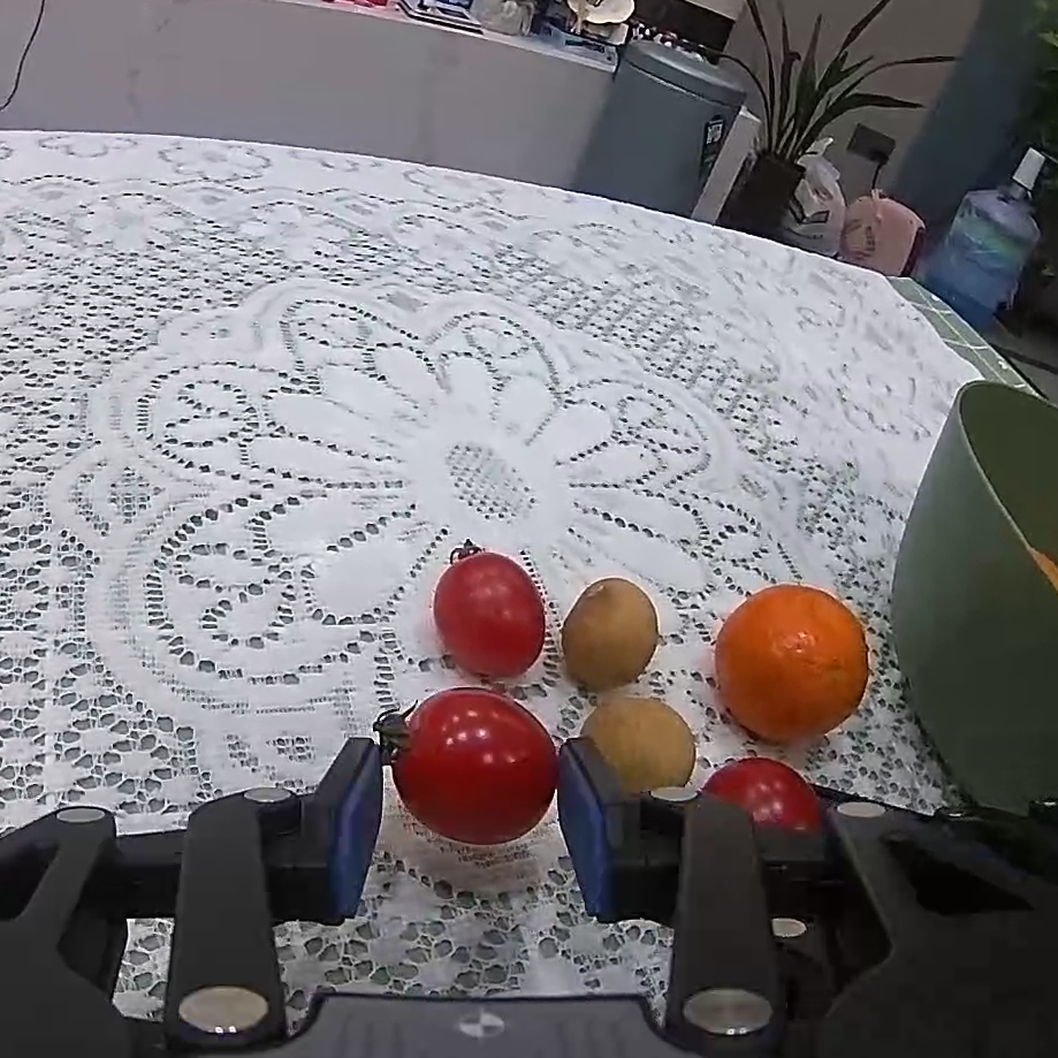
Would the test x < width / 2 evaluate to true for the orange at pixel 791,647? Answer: no
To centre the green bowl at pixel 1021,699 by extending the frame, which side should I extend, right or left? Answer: right
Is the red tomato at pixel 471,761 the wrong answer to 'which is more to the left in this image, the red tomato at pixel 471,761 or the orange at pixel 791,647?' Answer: no
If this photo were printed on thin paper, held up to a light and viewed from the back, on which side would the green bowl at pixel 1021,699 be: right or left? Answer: left
